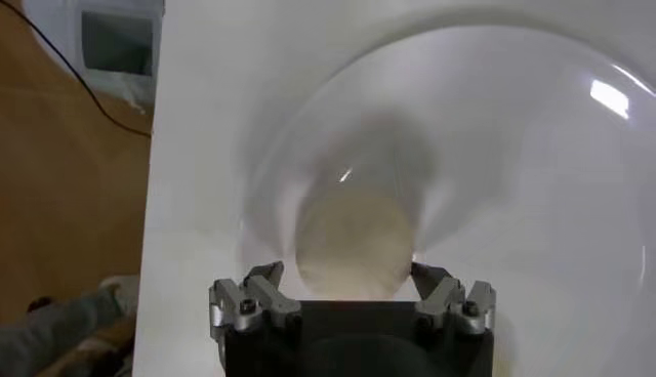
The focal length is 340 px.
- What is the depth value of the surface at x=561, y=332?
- around 24.6cm
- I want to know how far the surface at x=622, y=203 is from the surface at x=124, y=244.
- around 116.8cm
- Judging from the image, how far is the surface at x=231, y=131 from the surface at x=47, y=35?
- around 82.5cm
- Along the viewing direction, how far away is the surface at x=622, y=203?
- around 23.1cm
